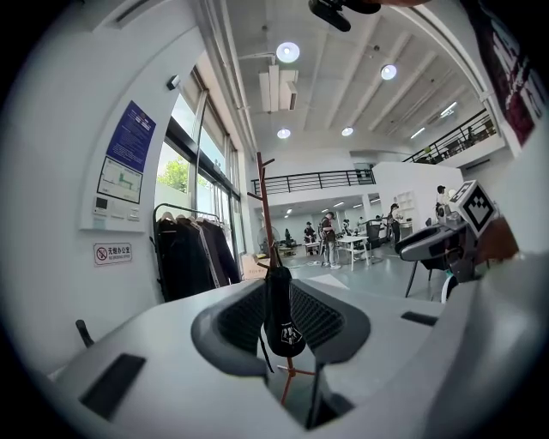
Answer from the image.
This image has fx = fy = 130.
<question>Distance of the bag at 280,314 from the lens in metres?</question>
<answer>approx. 0.52 meters</answer>
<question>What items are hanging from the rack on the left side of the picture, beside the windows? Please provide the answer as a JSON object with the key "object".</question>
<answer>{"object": "clothes"}</answer>
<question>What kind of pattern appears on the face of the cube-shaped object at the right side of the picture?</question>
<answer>A black-and-white square marker pattern</answer>
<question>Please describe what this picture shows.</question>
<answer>The picture shows a fisheye view of a bright, high-ceilinged indoor space with black gripper fingers in the foreground, a dark item hanging on a wooden stand, a rack of dark clothes near tall windows, and several people in the background.</answer>
